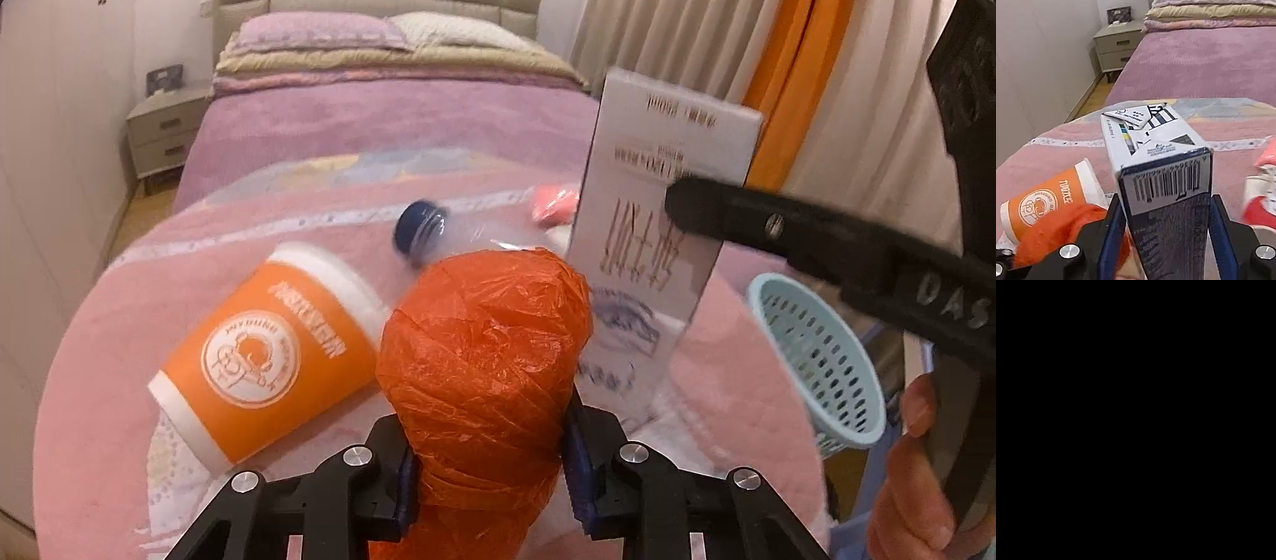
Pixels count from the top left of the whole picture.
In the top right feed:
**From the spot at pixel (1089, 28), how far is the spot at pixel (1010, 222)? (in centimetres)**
218.8 cm

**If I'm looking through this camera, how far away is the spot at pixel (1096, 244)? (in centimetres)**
8.3 cm

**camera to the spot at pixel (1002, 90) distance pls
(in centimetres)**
123.6 cm

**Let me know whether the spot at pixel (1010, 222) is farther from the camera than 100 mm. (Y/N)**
Y

